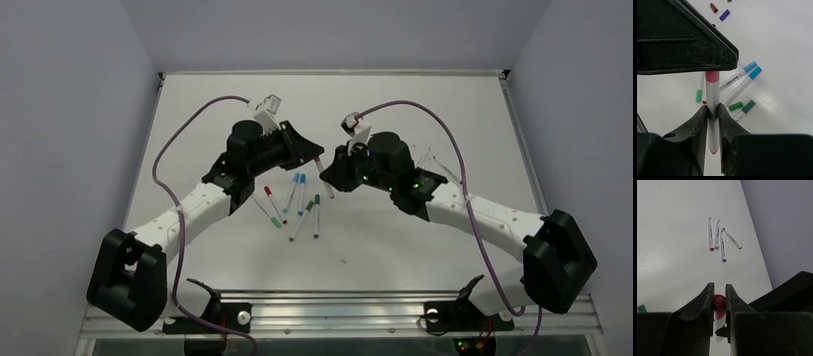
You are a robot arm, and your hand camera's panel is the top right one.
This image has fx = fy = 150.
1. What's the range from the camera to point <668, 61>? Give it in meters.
0.107 m
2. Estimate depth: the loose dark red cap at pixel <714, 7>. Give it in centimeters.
40.1 cm
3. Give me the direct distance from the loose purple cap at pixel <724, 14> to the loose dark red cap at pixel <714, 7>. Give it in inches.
1.8 in
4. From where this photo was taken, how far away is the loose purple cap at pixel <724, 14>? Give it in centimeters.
38.3 cm
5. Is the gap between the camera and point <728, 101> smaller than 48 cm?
yes
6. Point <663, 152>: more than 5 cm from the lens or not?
no
